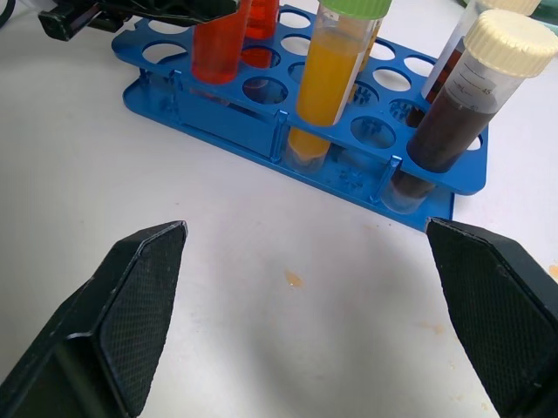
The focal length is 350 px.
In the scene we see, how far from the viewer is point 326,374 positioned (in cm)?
16.4

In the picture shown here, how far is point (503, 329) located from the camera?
6.8cm

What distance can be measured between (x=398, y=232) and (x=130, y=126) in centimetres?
19.6

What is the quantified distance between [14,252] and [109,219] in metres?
0.048

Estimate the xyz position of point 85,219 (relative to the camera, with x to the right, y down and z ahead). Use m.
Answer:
(-0.108, 0.006, 0.193)

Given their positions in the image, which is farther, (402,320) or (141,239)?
(402,320)

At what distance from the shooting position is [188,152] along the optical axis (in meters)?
0.235

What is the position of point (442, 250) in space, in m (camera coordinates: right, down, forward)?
(0.045, 0.011, 0.093)

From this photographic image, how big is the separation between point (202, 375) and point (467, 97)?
7.00 inches

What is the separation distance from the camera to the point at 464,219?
0.235m

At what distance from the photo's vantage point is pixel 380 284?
0.197m

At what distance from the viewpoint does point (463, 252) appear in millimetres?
83

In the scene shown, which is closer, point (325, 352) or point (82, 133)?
point (325, 352)

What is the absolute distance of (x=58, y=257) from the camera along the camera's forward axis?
0.584ft

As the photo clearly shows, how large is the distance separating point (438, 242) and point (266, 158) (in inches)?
6.00

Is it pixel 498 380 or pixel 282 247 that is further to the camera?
pixel 282 247

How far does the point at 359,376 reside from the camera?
0.165 meters

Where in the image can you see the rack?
[435, 187]
